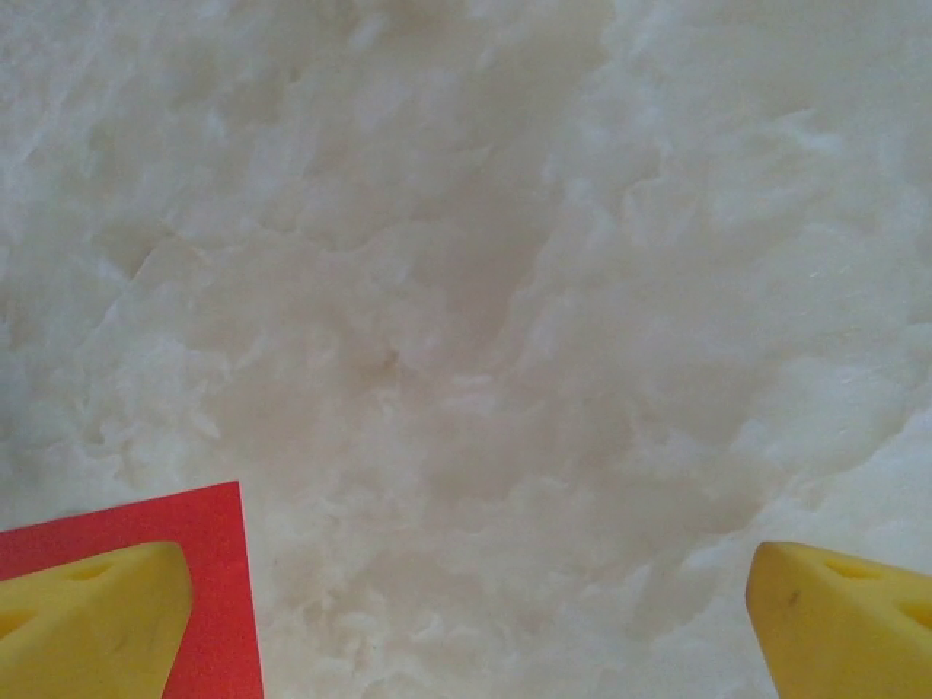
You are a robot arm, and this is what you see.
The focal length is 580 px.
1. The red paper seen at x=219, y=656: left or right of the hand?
left
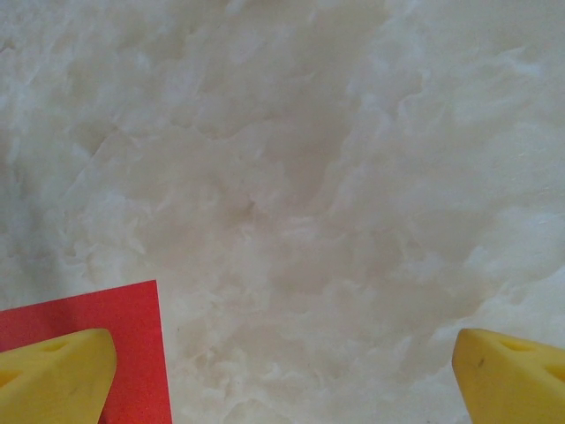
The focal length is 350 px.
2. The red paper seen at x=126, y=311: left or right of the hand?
left
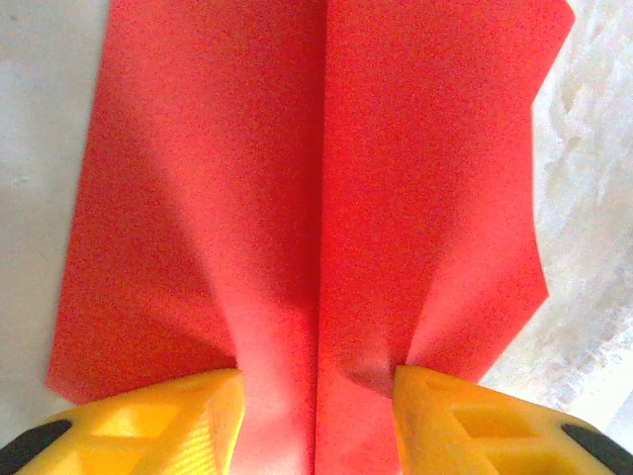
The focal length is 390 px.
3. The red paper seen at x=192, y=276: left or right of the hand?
left
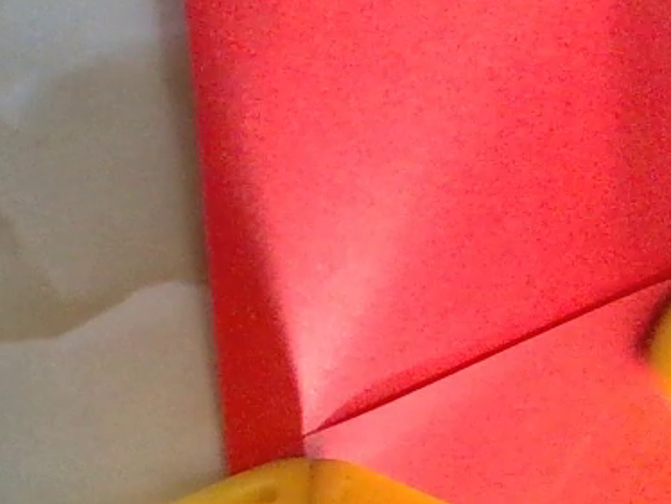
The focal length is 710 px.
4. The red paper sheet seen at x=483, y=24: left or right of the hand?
right
